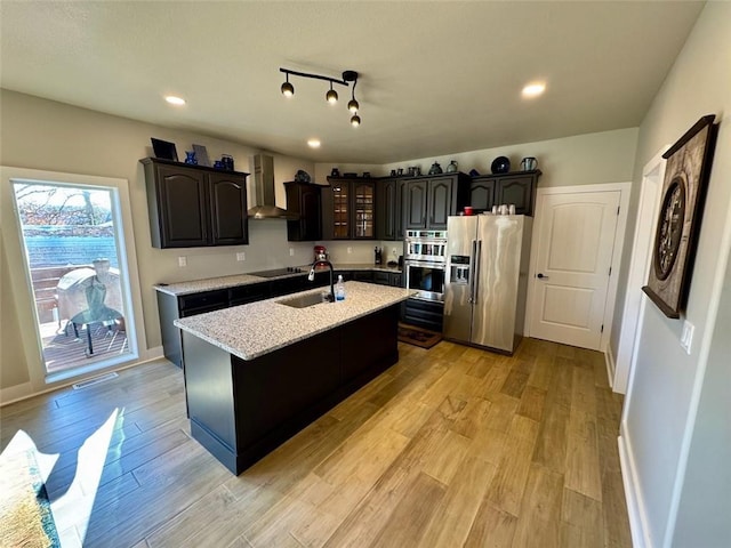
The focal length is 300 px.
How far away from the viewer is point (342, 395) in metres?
2.68

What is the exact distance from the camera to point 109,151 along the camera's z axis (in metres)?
3.04

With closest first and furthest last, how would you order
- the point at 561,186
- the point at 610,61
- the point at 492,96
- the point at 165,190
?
1. the point at 610,61
2. the point at 492,96
3. the point at 165,190
4. the point at 561,186

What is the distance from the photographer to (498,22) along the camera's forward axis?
165 cm

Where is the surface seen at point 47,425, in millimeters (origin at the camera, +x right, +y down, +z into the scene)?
(-2551, 1214, 2367)

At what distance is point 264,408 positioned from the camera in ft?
6.70

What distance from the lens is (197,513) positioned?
5.42ft

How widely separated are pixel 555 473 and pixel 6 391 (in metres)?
4.50

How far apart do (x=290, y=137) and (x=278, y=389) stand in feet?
10.1

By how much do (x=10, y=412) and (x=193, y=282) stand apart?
1.81 metres

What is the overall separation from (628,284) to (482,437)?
1977 mm

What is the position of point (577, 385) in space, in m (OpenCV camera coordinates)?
(2.15, 1.13, 2.99)

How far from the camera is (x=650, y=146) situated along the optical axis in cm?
259

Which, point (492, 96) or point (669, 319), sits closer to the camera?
point (669, 319)

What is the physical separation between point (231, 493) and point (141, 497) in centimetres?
52

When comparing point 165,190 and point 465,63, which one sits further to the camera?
point 165,190

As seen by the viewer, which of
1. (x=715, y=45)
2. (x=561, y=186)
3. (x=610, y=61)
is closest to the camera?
(x=715, y=45)

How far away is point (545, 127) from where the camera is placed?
3344 millimetres

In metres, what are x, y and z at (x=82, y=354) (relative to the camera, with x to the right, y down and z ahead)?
(-3.06, 0.87, 3.19)

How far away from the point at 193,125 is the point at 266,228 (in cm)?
164

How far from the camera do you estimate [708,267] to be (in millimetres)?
1123

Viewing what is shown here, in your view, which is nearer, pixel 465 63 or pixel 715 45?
pixel 715 45

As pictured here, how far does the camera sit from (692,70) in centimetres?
165
